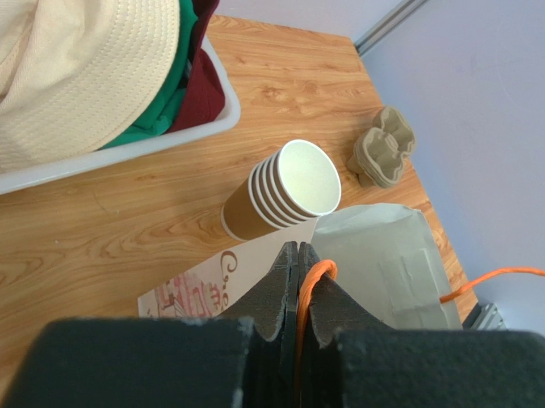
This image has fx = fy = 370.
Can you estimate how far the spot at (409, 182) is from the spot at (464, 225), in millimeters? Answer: 175mm
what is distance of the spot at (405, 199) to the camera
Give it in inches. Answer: 30.8in
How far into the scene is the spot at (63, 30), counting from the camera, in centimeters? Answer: 25.4cm
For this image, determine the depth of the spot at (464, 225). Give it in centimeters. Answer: 83.9cm
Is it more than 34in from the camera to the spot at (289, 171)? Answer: no
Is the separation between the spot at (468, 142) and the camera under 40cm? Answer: no
